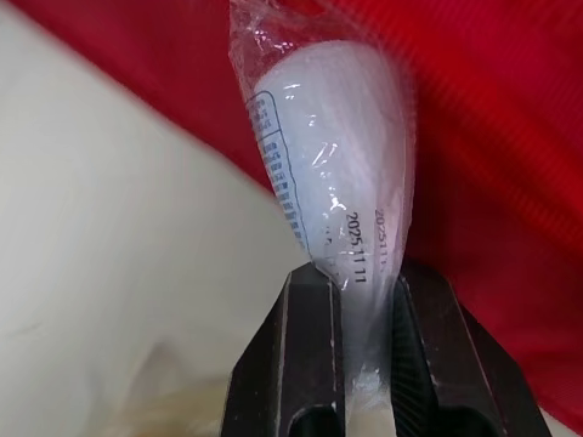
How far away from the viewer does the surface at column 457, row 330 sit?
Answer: 65 millimetres.
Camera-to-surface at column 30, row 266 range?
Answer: 127 millimetres.
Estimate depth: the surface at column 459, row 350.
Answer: 62 millimetres.
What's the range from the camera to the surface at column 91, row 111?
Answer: 124 millimetres.
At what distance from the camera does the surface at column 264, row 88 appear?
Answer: 81 millimetres.
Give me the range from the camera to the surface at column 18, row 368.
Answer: 127 millimetres.
